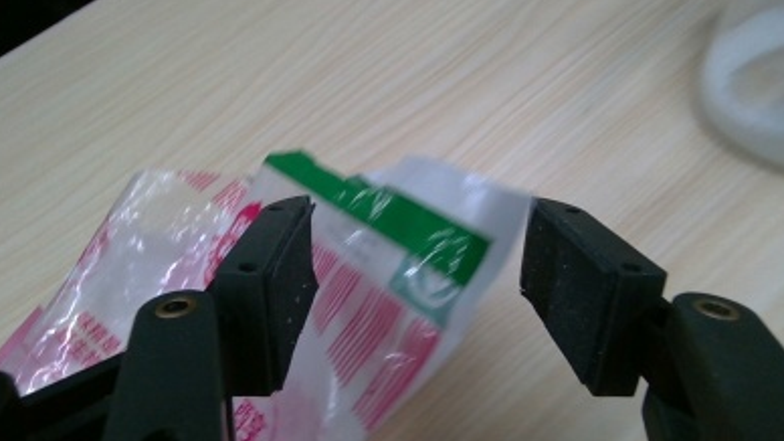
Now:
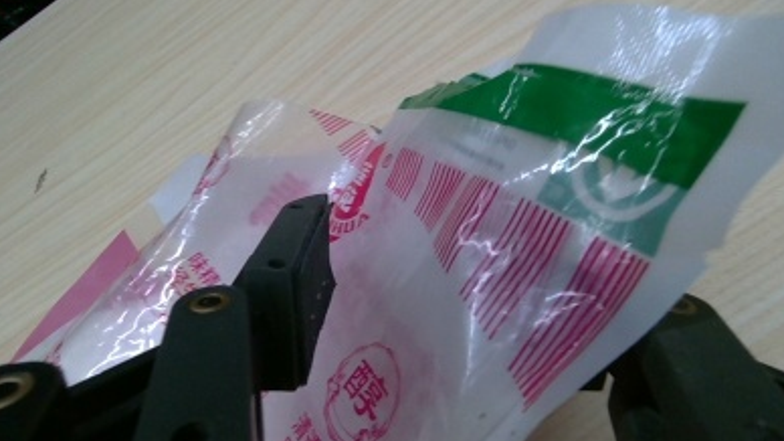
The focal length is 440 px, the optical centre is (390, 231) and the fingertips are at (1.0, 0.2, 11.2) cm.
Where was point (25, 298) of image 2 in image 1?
out of view
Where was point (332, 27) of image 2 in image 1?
[245, 114]
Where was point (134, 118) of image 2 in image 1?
[54, 196]
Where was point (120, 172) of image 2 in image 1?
[39, 249]
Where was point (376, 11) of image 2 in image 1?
[283, 101]
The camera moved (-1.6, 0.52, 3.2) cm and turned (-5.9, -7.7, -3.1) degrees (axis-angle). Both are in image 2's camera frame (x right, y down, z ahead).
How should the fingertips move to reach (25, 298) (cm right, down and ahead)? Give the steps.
Same point in image 1: out of view, so can't triangulate
Depth ≈ 20.3 cm
Right of the camera ≈ -17.0 cm
Down from the camera ≈ 3.1 cm
Offset = (right, down, depth) − fingertips = (-17.0, 3.1, 20.3) − (1.0, 0.2, 11.2) = (-18.0, 2.9, 9.1) cm
Between the fingers? no
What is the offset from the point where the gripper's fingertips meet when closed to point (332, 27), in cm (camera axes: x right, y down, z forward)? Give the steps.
Same point in image 1: (245, 114)
Lens distortion: small
With the camera's turn undone = (245, 114) rotated by (5.9, 7.7, 3.1) degrees = (312, 63)
Disparity in y = 63 − 27 = 36 px
Pixels from centre = 63 − 231 = -168 px
Depth = (focal length × move down − pixels from centre × move ahead) / disparity = (440 × 0.52 − (-168) × 3.2) / 36 = (228.8 − (-537.6)) / 36 = 766.4 / 36 = 21.3 cm
Right of the camera = (x − centre x) × depth / focal length = (332 − 390) × 21.3 / 440 = -2.8 cm
Down from the camera = (y − centre y) × depth / focal length = (27 − 231) × 21.3 / 440 = -9.9 cm
Offset = (right, down, depth) − fingertips = (-2.8, -9.9, 21.3) − (1.0, 0.2, 11.2) = (-3.8, -10.1, 10.1) cm
Between the fingers? no
